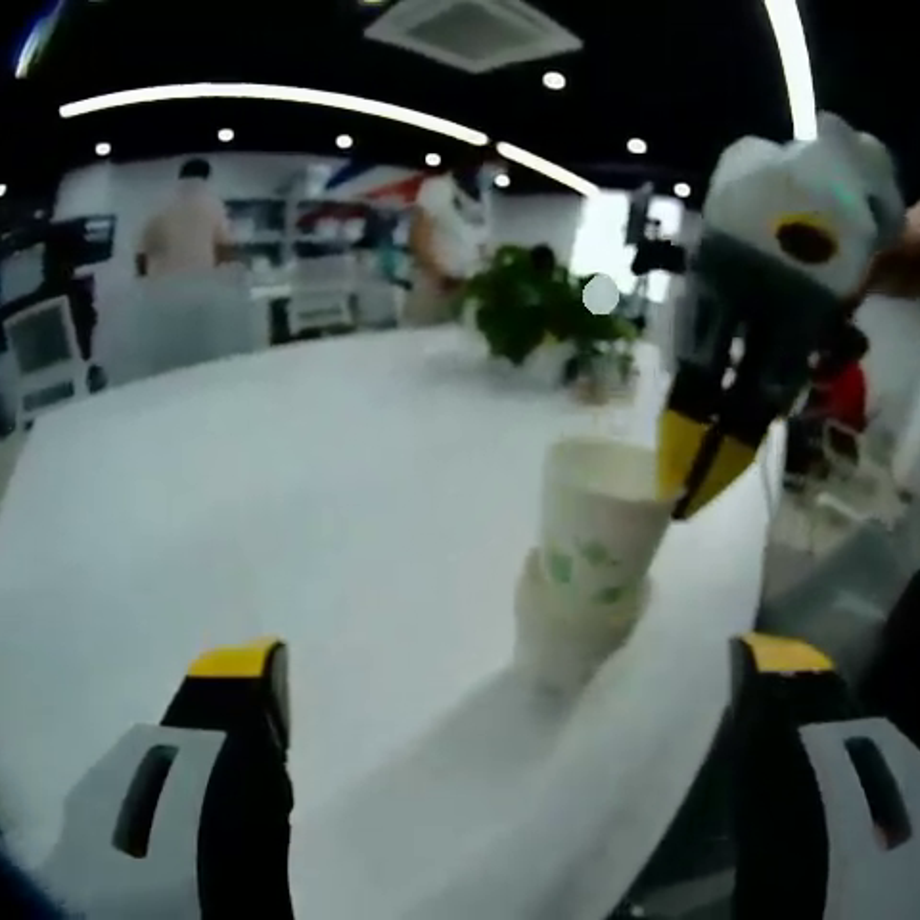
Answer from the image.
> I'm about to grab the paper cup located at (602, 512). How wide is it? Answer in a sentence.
In reality, the paper cup located at (602, 512) is 56 mm wide.
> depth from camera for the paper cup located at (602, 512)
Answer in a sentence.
The photo places the paper cup located at (602, 512) at a depth of 163 mm.
